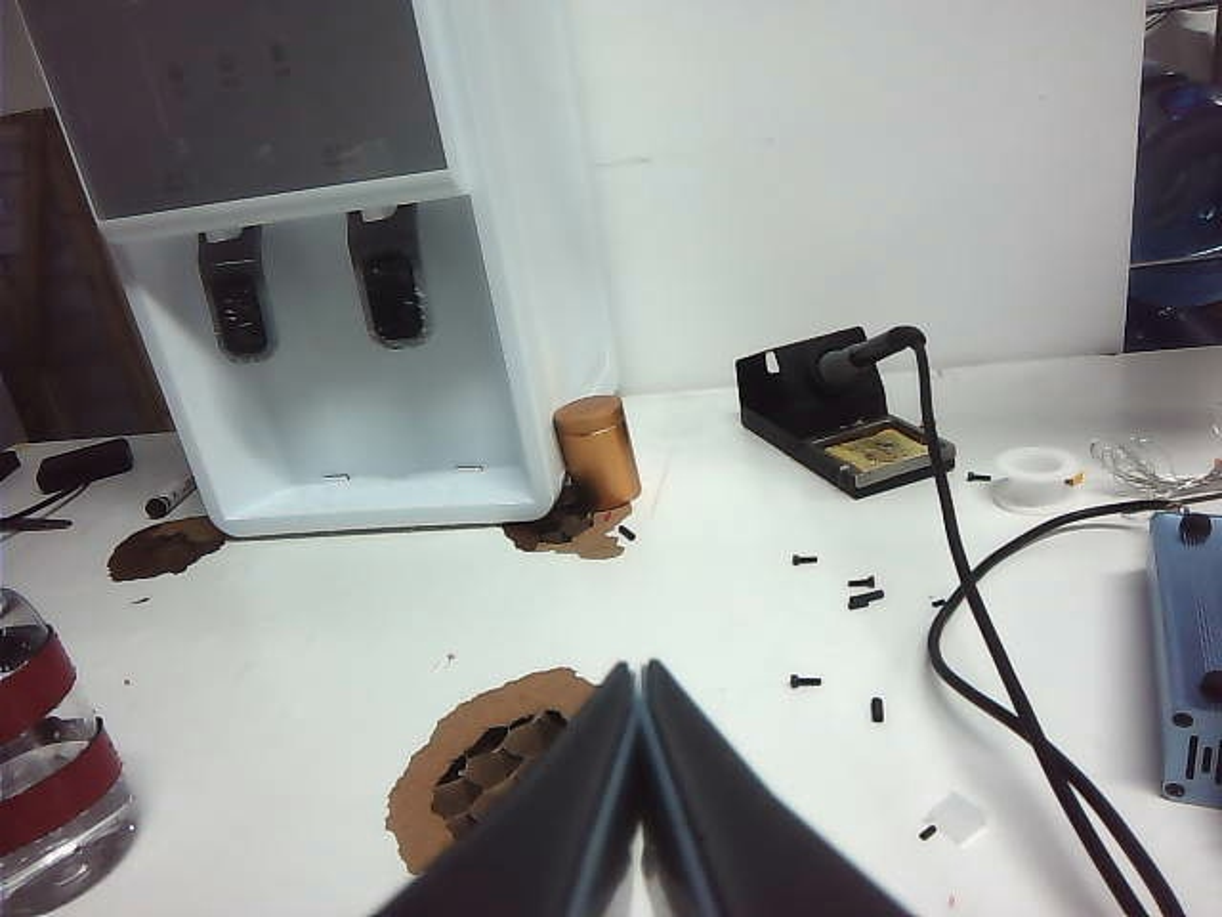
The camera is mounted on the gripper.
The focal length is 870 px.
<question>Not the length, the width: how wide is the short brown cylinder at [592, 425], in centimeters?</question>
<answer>4.4 centimeters</answer>
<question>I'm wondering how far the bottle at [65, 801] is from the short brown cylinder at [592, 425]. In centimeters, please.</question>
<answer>33.2 centimeters</answer>
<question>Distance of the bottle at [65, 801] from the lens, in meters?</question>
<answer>0.319 meters</answer>
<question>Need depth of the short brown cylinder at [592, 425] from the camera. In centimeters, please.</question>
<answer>55.2 centimeters</answer>
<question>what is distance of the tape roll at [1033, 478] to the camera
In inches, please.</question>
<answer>19.1 inches</answer>
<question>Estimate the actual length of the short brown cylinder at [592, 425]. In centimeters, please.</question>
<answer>7.5 centimeters</answer>
